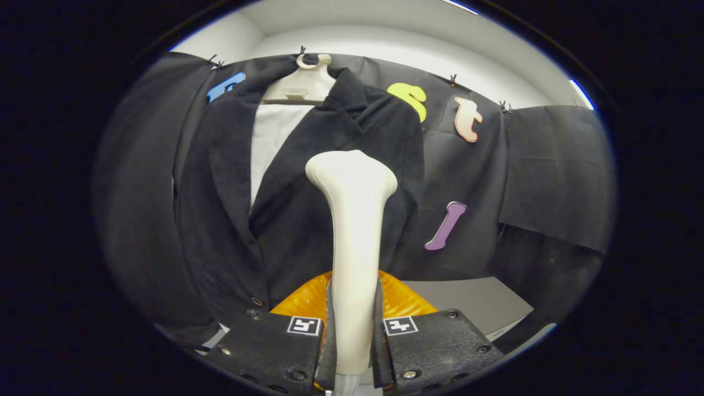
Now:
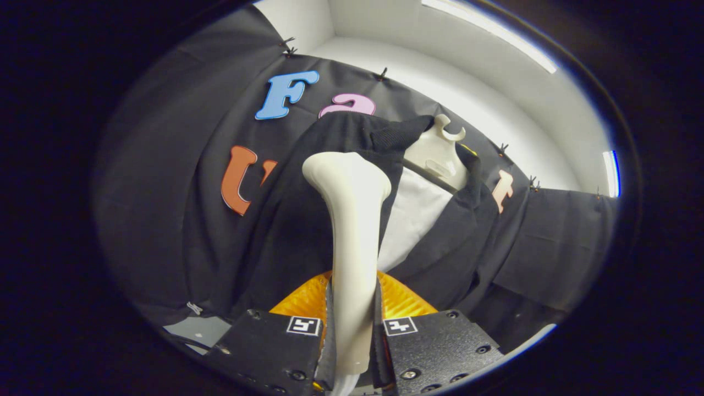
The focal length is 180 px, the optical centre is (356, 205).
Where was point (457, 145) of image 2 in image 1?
[328, 68]
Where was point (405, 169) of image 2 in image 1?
[261, 106]
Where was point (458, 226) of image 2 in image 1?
[326, 131]
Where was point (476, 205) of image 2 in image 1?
[353, 105]
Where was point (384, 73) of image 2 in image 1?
[303, 51]
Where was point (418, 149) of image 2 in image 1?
[282, 86]
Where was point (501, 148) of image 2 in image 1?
[451, 79]
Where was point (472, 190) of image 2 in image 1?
[340, 94]
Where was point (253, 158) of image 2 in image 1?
hidden
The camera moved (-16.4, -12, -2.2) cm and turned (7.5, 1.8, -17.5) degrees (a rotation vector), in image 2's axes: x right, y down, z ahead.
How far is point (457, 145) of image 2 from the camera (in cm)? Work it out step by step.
Same point in image 1: (328, 68)
Lens distortion: too large to triangulate
Depth ≈ 28.3 cm
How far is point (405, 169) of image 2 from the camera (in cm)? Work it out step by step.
Same point in image 1: (261, 106)
Lens distortion: too large to triangulate
Depth ≈ 24.6 cm
